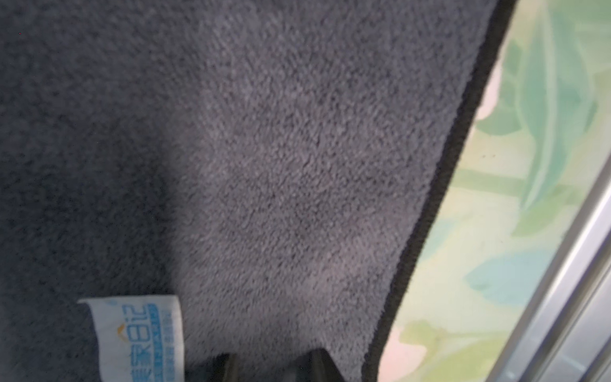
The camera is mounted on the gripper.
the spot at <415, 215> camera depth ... 8.1 centimetres
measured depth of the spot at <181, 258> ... 7.1 centimetres
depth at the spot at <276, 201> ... 7.0 centimetres
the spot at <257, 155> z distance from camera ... 6.5 centimetres
